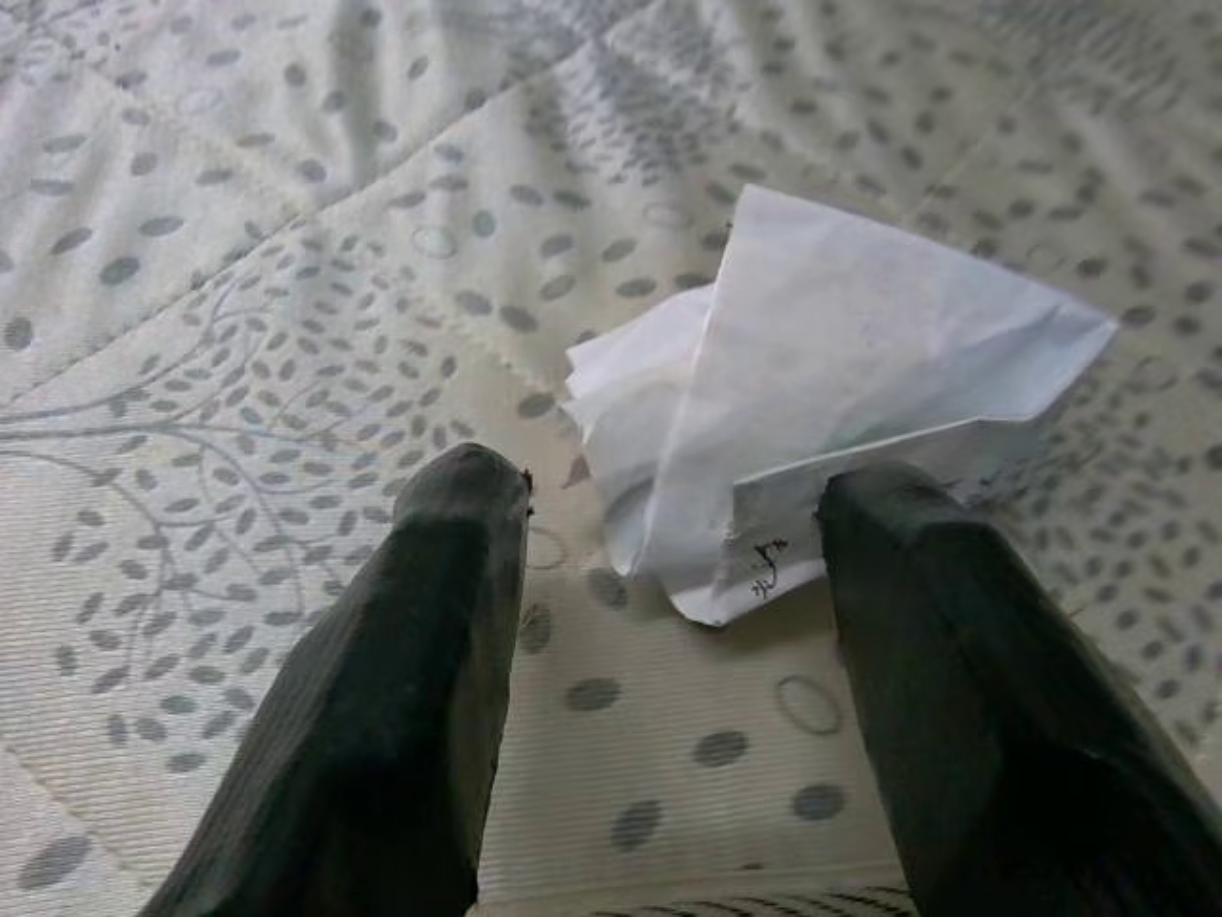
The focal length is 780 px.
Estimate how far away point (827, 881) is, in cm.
11.1
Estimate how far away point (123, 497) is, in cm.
12.8
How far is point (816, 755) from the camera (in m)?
0.118
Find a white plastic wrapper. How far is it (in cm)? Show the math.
Location: (850, 342)
Opposite edges: (624, 572), (966, 256)
Size in pixels = sqrt((966 - 624)^2 + (572 - 256)^2) = 466 px
Real size: about 7.3 cm
Distance from the camera = focal length * real size / size in pixels = 780 * 7.3 / 466 = 12.2 cm
